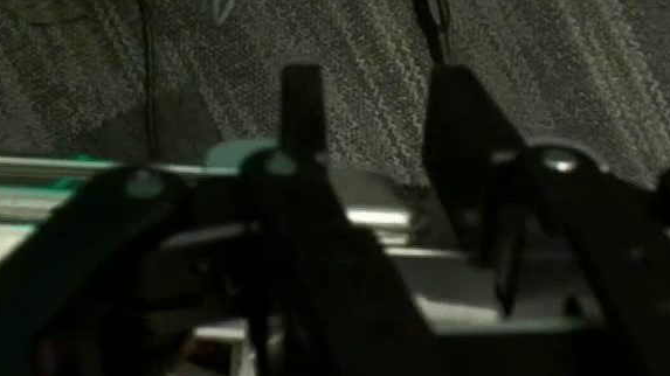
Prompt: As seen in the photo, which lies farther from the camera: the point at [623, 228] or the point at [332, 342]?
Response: point at [623, 228]

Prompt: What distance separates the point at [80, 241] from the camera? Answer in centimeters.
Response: 10.6

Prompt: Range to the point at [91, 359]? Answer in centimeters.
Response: 10.1

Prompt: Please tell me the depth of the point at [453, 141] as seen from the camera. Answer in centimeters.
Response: 16.2

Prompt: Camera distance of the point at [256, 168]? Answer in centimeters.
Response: 12.8

